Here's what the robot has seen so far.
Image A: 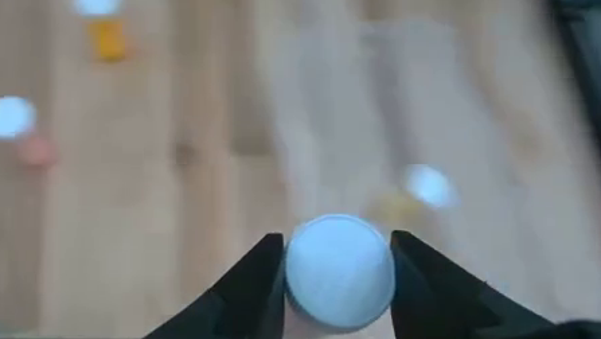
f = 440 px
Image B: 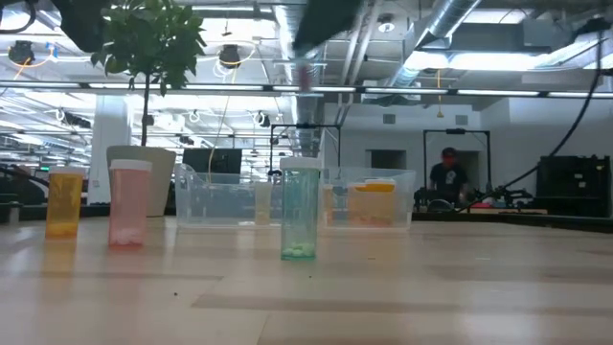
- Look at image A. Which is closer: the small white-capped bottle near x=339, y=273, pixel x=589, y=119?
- the small white-capped bottle near x=339, y=273
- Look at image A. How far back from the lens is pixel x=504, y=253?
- about 376 millimeters
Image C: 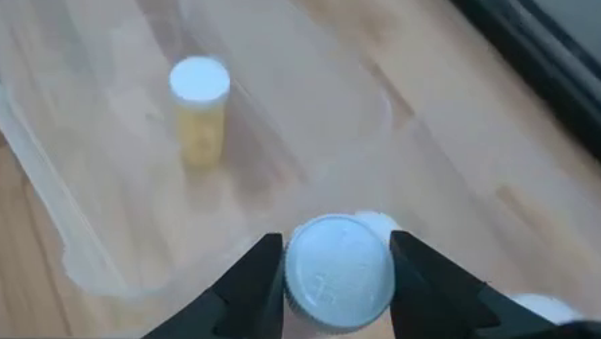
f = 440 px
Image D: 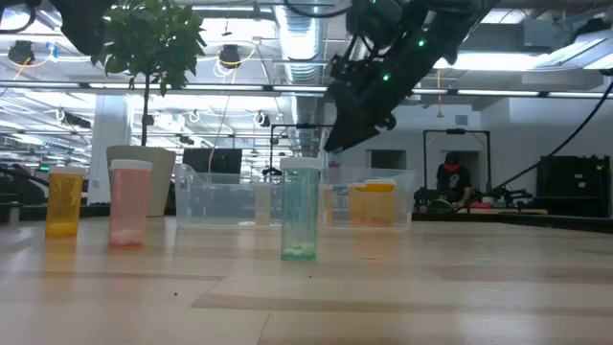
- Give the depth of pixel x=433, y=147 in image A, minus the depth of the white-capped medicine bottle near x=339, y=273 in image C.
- 290 millimeters
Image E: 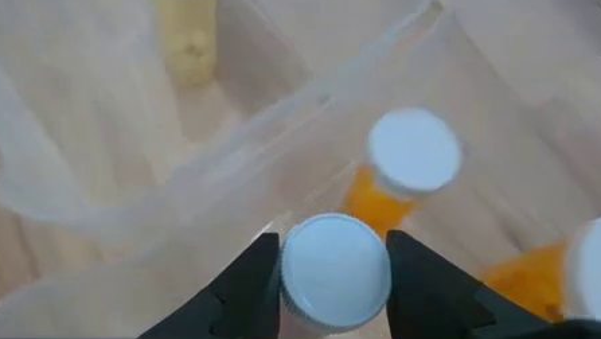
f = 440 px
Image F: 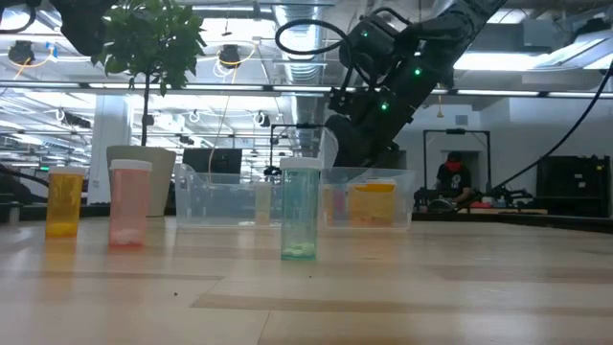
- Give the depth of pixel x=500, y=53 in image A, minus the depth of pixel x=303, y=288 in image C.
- 353 millimeters
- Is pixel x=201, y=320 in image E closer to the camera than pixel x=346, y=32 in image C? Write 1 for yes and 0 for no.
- 1
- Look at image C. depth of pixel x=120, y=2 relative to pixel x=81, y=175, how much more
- about 69 millimeters
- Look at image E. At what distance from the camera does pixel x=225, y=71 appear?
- about 211 millimeters
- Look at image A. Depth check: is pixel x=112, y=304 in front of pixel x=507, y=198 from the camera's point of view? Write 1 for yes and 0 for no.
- 1
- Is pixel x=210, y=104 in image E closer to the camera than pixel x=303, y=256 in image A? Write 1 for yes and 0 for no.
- 0
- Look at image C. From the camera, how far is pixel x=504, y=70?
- about 331 millimeters
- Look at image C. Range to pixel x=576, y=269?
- about 257 millimeters
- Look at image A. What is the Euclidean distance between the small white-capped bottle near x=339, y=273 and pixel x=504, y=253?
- about 325 millimeters
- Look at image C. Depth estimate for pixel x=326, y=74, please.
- about 299 millimeters
